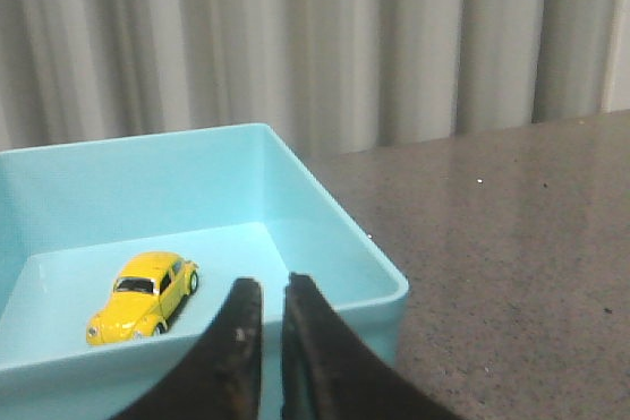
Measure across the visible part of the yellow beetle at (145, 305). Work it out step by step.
True span ≈ 4.7 cm
Edges: (114, 283), (169, 323)
Span in the image = sqrt((169 - 114)^2 + (323 - 283)^2) = 68 px
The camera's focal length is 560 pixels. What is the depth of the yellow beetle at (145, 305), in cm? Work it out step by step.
Depth = focal length * true span / span in the image = 560 * 4.7 / 68 = 38.7 cm
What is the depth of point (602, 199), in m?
0.57
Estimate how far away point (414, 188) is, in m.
0.62
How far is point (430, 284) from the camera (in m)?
0.43
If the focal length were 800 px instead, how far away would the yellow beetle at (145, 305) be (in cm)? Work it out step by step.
Depth = focal length * true span / span in the image = 800 * 4.7 / 68 = 55.3 cm
